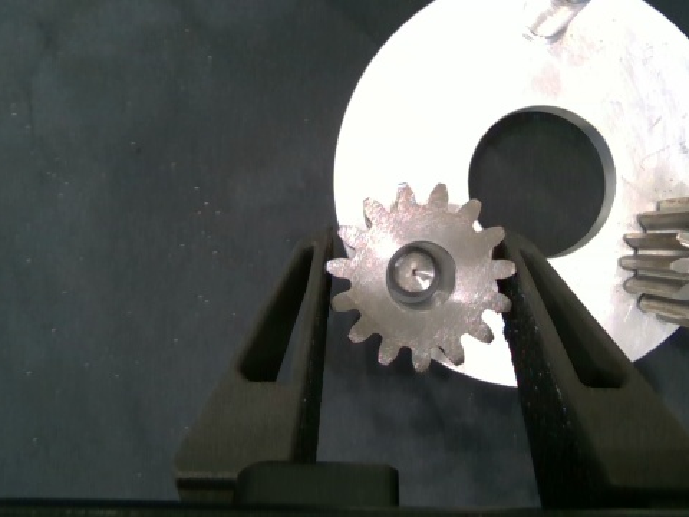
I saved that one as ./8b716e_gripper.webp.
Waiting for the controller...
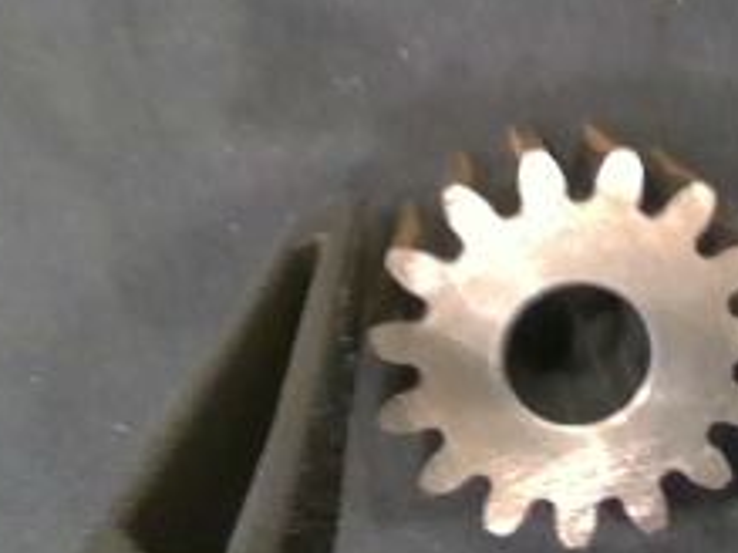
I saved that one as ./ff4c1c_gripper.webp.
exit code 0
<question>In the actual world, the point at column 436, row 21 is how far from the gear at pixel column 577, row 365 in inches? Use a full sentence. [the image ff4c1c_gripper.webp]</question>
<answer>The gear at pixel column 577, row 365 lies at a distance from the point at column 436, row 21 of about 1.7 inches.</answer>
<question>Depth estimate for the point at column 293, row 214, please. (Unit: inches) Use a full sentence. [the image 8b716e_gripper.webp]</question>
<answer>Relative to the camera, the point at column 293, row 214 sits at a depth of 6.4 inches.</answer>
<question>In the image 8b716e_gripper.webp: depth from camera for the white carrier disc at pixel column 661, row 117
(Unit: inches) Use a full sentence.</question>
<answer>The range from the camera to the white carrier disc at pixel column 661, row 117 is 6.0 inches.</answer>
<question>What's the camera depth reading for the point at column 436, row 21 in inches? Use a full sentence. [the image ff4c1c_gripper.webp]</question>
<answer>The distance from the camera to the point at column 436, row 21 is 5.0 inches.</answer>
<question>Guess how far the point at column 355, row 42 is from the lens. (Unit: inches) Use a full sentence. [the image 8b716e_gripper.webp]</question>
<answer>Looking through the camera, the point at column 355, row 42 is about 6.3 inches away.</answer>
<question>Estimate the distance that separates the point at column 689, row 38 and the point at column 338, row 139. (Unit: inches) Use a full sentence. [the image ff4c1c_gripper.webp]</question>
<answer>The point at column 338, row 139 lies at a distance from the point at column 689, row 38 of about 1.7 inches.</answer>
